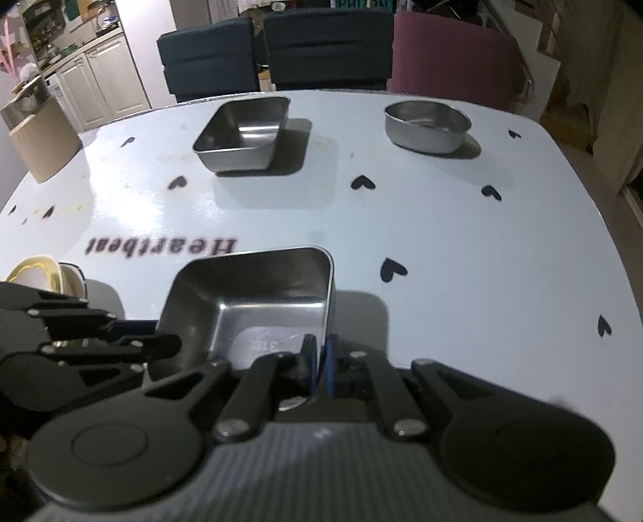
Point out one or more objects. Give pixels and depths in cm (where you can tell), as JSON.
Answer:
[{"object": "tan box", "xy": [40, 141]}, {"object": "rounded steel bowl", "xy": [426, 127]}, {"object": "maroon chair", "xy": [454, 56], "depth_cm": 119.3}, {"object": "square steel bowl", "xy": [257, 297], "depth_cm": 20.4}]

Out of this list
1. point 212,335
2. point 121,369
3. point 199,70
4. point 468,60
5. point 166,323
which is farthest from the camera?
point 468,60

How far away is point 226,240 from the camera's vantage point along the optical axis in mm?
277

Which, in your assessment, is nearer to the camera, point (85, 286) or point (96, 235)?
point (85, 286)

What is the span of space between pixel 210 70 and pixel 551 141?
35.74 inches

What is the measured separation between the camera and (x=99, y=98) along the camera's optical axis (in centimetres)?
162.5

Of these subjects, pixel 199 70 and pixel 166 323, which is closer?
pixel 166 323

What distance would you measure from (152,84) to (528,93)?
2.708m

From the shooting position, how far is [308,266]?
0.180 meters

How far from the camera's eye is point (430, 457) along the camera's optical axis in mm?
46

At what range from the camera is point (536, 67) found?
4.002 feet

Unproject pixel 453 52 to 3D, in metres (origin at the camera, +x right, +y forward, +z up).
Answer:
(0.699, 1.169, 1.204)

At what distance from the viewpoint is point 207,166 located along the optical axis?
0.316 m

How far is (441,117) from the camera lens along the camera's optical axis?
0.338 m

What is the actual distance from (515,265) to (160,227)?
372 mm

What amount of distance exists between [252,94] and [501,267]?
46.9 cm

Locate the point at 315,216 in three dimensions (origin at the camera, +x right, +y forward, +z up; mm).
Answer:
(-9, 287, 57)

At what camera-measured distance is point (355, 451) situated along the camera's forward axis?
4.8 cm
